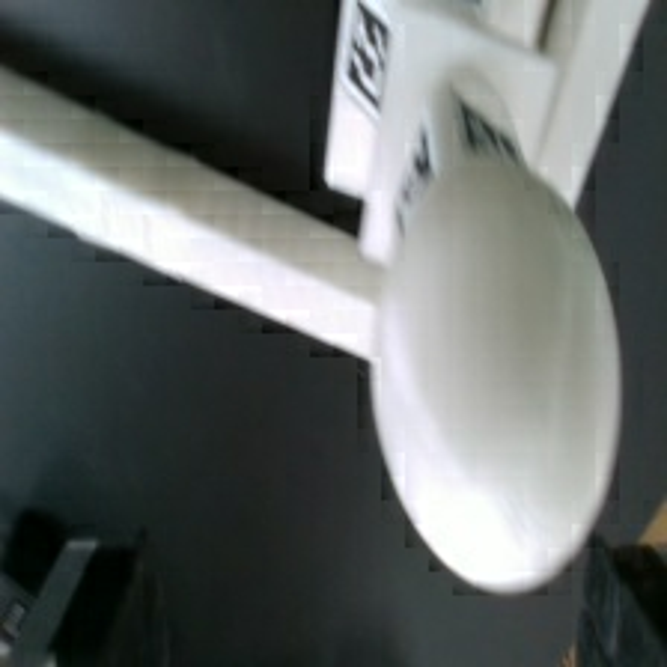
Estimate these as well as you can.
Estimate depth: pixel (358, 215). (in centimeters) Depth: 25.4cm.
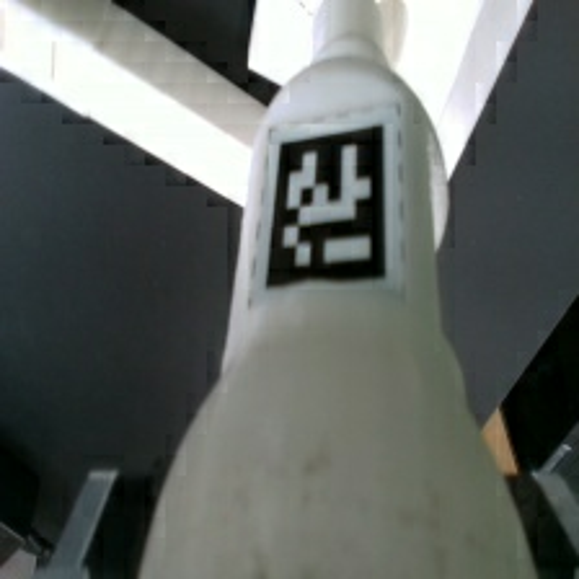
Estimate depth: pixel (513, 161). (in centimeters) Depth: 24.8cm.
